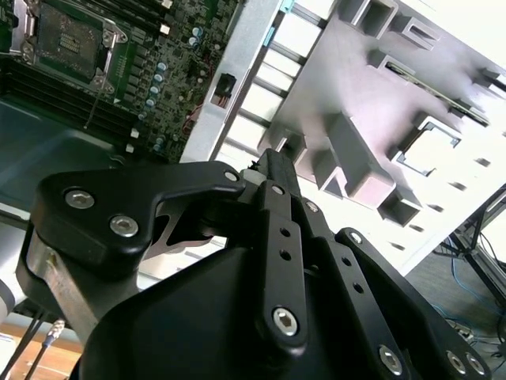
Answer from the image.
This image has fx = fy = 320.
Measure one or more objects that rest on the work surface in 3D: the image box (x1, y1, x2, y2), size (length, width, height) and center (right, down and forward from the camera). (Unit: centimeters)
grey plastic holder: [328, 114, 395, 209]; [3.3, 2.8, 14.3]; [9.5, -4.0, 30.3] cm
grey plastic holder: [368, 49, 416, 86]; [5.3, 1.9, 2.5]; [14.3, -12.2, 31.6] cm

